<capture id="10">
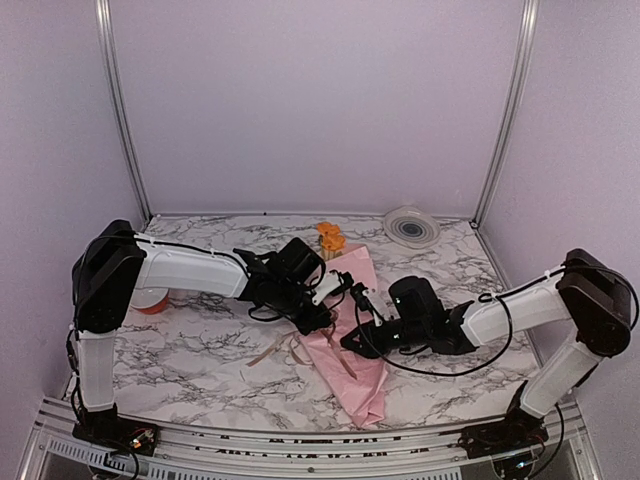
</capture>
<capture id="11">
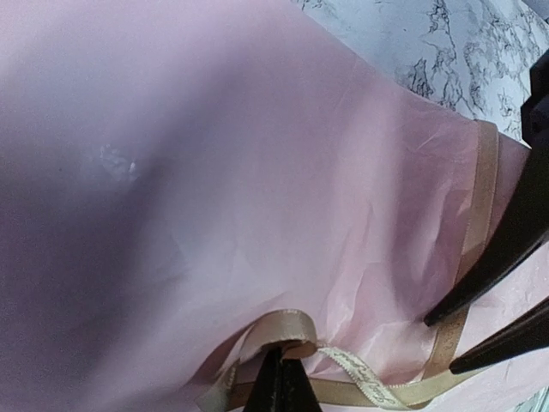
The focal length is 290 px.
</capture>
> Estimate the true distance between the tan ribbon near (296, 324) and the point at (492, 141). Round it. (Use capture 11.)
approximately 13 centimeters
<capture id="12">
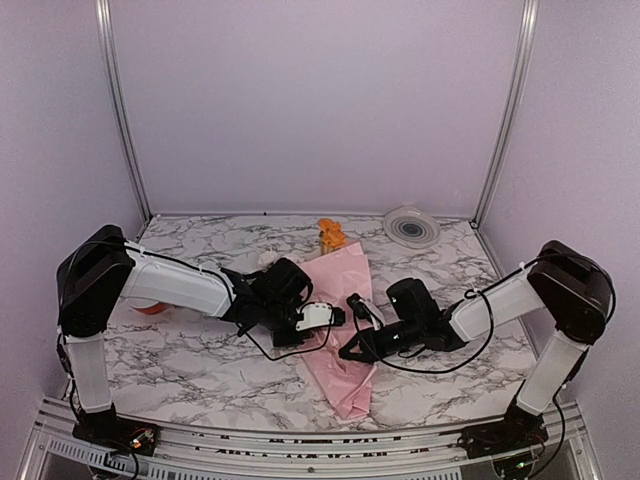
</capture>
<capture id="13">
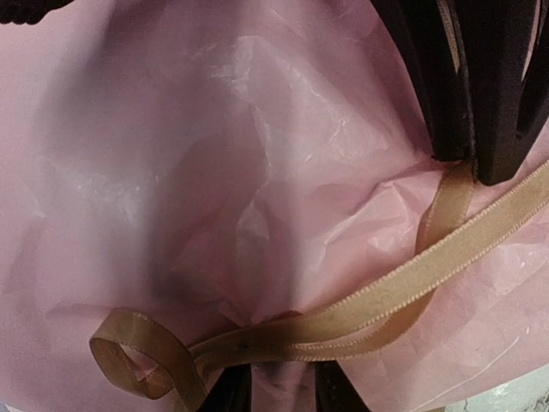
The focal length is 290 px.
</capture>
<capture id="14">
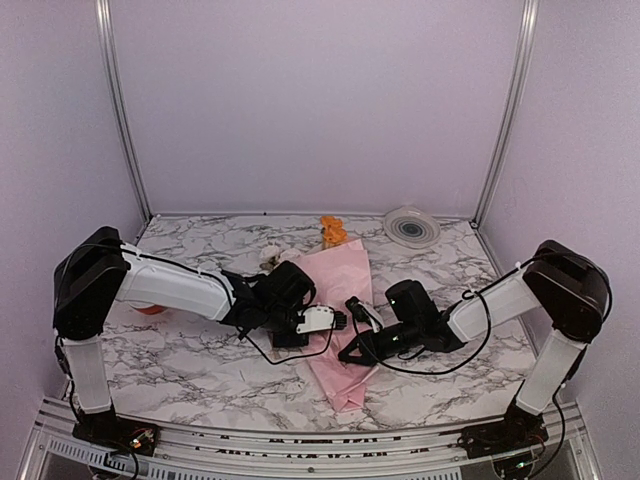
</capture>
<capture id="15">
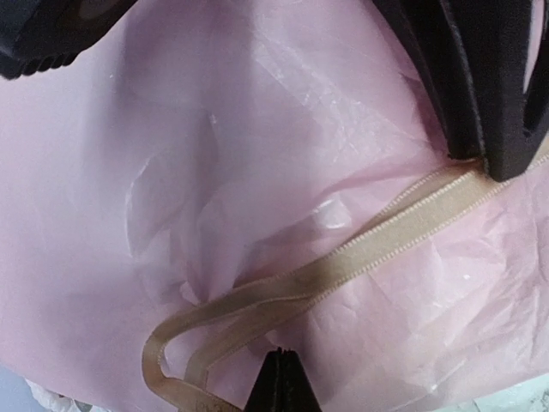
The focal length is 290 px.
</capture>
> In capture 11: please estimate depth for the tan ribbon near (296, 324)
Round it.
approximately 9 centimeters
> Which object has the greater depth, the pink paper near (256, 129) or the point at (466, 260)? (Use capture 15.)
the pink paper near (256, 129)
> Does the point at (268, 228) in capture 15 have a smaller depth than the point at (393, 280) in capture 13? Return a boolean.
false
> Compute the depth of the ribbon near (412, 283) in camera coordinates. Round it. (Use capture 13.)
approximately 7 centimeters
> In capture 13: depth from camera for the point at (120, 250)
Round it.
approximately 9 centimeters
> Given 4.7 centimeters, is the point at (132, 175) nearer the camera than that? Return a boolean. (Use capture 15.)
false
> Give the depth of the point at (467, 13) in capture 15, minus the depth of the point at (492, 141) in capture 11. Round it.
-8 centimeters
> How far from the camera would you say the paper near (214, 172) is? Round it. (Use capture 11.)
approximately 12 centimeters
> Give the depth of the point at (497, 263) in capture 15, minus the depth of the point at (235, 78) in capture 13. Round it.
-2 centimeters
